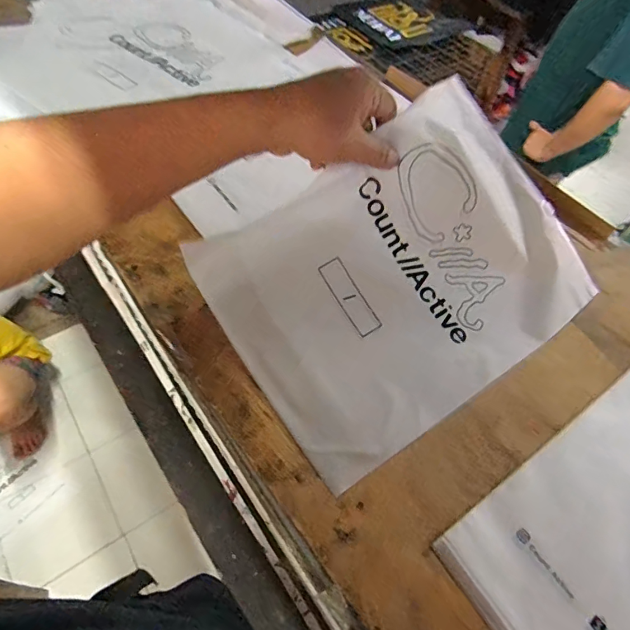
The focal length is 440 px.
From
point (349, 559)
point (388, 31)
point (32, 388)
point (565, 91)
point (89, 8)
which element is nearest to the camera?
point (349, 559)

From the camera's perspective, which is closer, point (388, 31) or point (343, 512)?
point (343, 512)

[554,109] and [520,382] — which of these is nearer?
[520,382]

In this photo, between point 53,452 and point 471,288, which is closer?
point 471,288

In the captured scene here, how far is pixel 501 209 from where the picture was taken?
436 millimetres

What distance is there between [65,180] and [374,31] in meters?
2.099

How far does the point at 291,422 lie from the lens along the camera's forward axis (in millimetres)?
351

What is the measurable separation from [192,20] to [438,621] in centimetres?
79.6

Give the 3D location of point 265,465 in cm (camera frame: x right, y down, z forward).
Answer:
(-3.8, 11.4, 33.5)

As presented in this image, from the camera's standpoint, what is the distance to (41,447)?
1.524 m

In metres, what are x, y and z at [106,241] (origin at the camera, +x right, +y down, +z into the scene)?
(-0.206, -0.072, 0.436)

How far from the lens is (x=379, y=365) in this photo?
1.258 feet

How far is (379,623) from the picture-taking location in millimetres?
284

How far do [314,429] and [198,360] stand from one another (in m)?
0.117

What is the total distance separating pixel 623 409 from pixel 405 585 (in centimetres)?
24.5

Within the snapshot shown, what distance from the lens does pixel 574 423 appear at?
37.2 cm

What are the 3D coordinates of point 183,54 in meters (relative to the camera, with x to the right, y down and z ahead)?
(-0.198, -0.391, 0.662)

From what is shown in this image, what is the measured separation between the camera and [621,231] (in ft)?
7.043

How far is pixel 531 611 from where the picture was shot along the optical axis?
0.295m

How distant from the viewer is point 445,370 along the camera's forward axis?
0.390 metres

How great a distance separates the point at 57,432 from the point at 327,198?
1.556 metres

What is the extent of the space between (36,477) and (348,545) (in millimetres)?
1528

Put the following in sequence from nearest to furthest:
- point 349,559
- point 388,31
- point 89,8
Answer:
point 349,559 < point 89,8 < point 388,31
